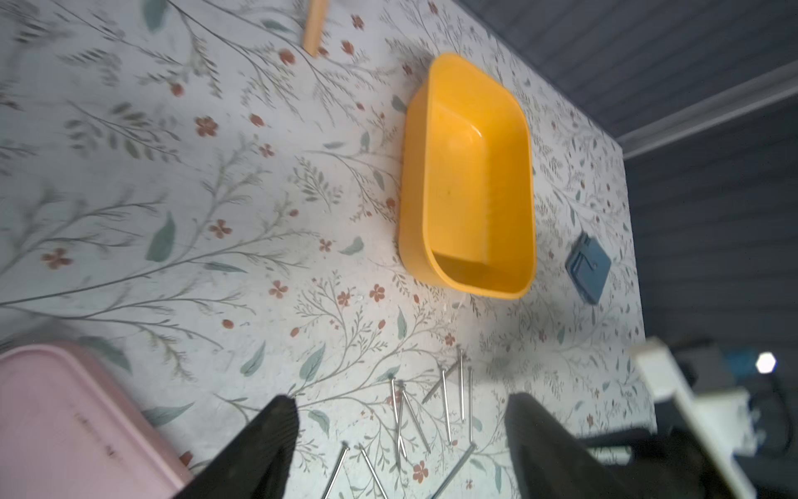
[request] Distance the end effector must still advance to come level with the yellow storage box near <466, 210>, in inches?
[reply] 11.3
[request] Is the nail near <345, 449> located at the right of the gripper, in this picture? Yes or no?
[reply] no
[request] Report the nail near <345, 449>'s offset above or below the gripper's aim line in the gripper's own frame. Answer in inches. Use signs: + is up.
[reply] -6.4
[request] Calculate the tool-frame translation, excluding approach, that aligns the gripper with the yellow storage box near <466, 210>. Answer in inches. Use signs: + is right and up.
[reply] [+3.5, -1.4]
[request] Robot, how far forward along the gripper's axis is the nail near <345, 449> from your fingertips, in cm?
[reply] 7.9
